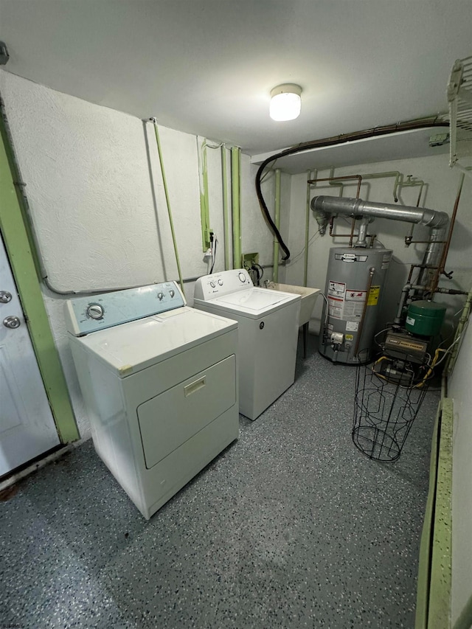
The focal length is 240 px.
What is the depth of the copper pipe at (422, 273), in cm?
244.4
